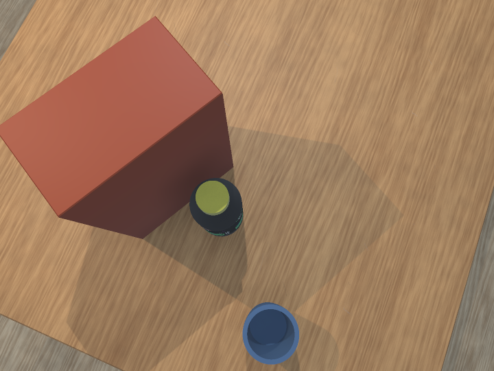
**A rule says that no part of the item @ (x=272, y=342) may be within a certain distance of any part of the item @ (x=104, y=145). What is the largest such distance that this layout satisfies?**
14.1 cm

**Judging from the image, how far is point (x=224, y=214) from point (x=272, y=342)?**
17.2 cm

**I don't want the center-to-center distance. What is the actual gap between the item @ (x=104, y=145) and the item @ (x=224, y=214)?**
1.1 cm

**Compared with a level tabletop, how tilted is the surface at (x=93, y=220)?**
90 deg

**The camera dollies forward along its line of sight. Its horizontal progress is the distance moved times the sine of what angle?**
12 deg

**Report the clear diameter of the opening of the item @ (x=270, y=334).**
4.7 cm

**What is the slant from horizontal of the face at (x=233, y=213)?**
62 deg

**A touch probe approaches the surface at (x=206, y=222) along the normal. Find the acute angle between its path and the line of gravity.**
62 deg

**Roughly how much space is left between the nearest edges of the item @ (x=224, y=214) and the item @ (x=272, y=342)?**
8.3 cm

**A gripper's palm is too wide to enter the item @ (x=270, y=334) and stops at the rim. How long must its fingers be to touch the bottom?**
5.4 cm

